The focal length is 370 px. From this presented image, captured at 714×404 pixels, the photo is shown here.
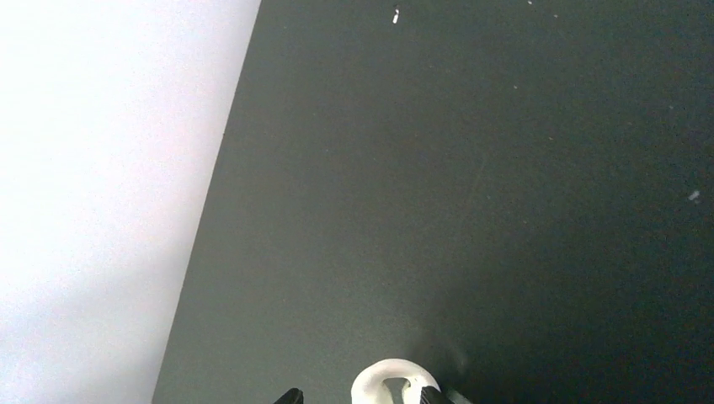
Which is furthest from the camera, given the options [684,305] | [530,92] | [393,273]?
[393,273]

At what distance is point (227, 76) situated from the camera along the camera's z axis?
34.3 centimetres

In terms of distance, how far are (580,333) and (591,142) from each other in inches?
1.96

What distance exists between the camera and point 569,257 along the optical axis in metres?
0.096

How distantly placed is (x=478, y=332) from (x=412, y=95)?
0.308 ft

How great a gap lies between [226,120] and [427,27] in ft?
0.809

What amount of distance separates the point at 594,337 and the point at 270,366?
0.160 m

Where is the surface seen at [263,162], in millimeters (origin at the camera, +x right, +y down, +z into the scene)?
(-61, -27, 247)

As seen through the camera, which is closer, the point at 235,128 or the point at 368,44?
the point at 368,44

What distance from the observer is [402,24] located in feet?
0.534

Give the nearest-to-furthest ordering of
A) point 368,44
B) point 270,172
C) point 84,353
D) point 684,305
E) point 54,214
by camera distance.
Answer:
point 684,305, point 368,44, point 270,172, point 54,214, point 84,353

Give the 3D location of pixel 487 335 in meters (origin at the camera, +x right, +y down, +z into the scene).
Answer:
(0.040, 0.040, 0.109)

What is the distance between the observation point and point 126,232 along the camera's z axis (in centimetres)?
32.8

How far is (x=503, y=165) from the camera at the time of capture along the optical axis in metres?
0.114

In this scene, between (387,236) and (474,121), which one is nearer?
(474,121)

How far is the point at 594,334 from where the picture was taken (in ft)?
0.290

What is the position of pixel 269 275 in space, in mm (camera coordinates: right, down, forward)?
(-49, 43, 215)

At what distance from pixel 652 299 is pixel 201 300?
0.287m

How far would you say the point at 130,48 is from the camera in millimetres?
302

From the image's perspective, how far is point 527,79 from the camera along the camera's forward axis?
11.3 centimetres

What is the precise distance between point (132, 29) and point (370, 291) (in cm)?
30.1

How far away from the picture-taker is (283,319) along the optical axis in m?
0.195

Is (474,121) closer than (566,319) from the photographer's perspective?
No
